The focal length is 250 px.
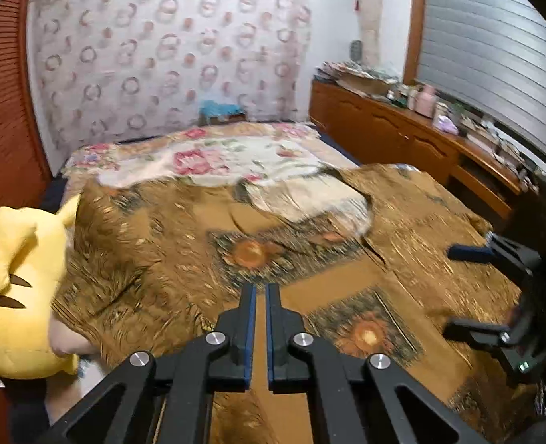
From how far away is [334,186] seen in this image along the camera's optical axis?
15.65 inches

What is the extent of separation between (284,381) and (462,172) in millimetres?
1446

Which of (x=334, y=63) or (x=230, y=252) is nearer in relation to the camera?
(x=230, y=252)

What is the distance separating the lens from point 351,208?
35.1 cm

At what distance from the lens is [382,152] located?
1534 millimetres

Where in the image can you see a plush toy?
(18,303)

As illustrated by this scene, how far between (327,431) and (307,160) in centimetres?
111.3

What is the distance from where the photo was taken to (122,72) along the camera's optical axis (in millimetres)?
1318

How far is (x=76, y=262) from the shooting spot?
0.173 m

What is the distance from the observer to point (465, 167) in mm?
1042

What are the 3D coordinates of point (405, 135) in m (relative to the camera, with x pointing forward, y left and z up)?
(1.327, -0.830, 0.544)

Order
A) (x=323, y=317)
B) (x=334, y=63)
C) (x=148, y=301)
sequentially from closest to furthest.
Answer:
(x=148, y=301) < (x=323, y=317) < (x=334, y=63)

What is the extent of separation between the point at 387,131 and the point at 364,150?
0.866ft

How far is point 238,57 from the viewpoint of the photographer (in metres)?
1.626

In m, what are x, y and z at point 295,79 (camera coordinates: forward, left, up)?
(1.887, -0.203, 1.232)

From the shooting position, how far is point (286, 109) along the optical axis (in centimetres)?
203.4

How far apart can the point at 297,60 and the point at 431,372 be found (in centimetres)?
221.3

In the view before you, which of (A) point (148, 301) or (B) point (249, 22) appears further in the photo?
(B) point (249, 22)
